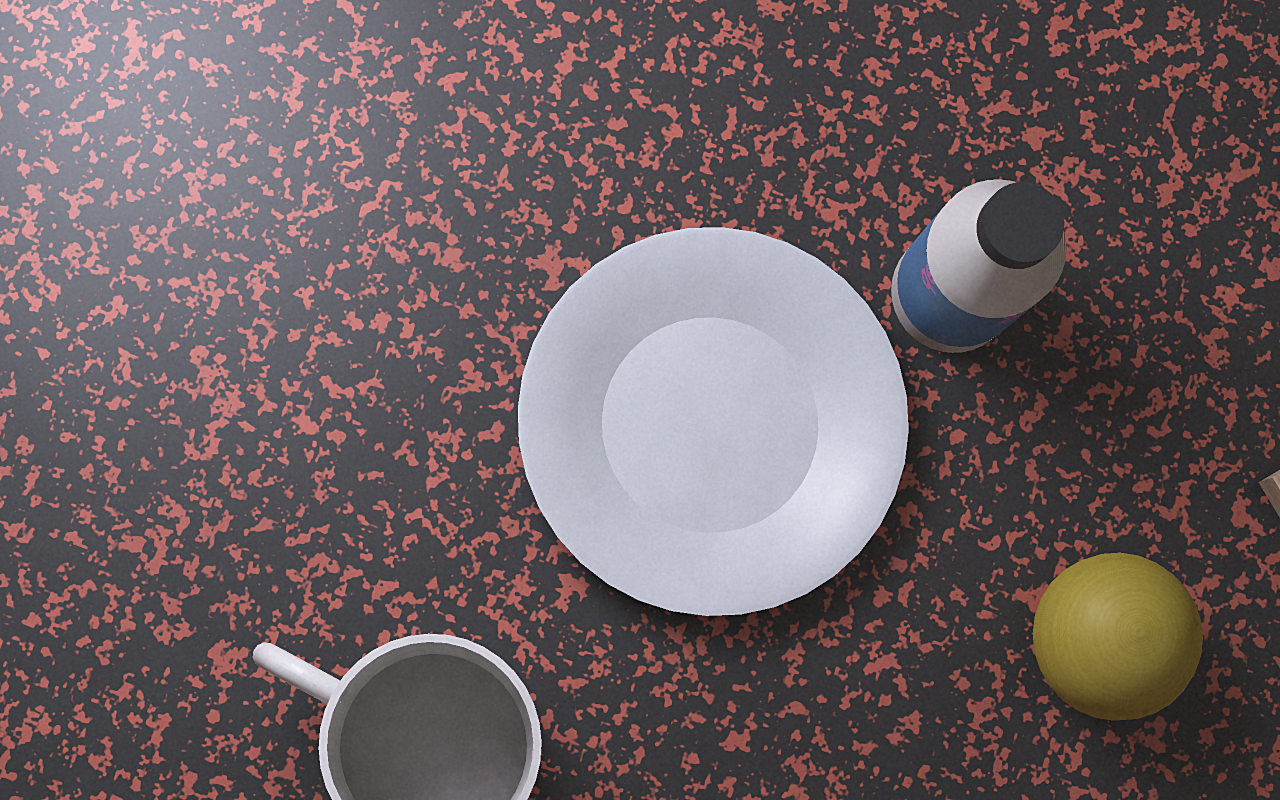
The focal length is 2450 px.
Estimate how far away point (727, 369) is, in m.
1.012
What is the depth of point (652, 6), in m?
1.037
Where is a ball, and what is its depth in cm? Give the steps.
Position in the image: (1117, 636)
Edges: (1091, 557), (1144, 716)
Apparent size = √((1144 - 1091)² + (716 - 557)²) = 168 px
Real size ≈ 6.5 cm
Distance = focal length × real size / apparent size = 2450 × 6.5 / 168 = 94.8 cm
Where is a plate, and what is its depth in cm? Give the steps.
Position in the image: (713, 421)
Edges: (528, 360), (898, 483)
Apparent size = √((898 - 528)² + (483 - 360)²) = 390 px
Real size ≈ 15.8 cm
Distance = focal length × real size / apparent size = 2450 × 15.8 / 390 = 99.3 cm
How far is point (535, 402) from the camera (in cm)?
99.0
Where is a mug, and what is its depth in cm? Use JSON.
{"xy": [420, 722], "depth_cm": 98.1}
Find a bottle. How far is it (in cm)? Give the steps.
Position in the image: (980, 264)
Edges: (937, 214), (1023, 313)
Apparent size = √((1023 - 937)² + (313 - 214)²) = 131 px
Real size ≈ 5.0 cm
Distance = focal length × real size / apparent size = 2450 × 5.0 / 131 = 93.5 cm
